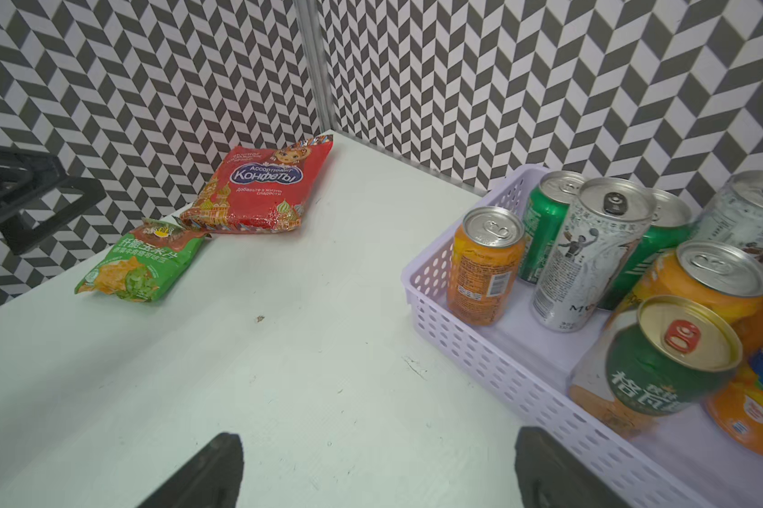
Of the silver-white can at pixel (610, 214) and the basket at pixel (658, 474), the object closer to the gripper's fingertips is the basket.
To reach the orange can at pixel (489, 236), the silver-white can at pixel (610, 214) would have to move horizontally in the image, toward the left.
toward the basket at pixel (658, 474), the camera-relative depth direction for the orange can at pixel (489, 236): closer
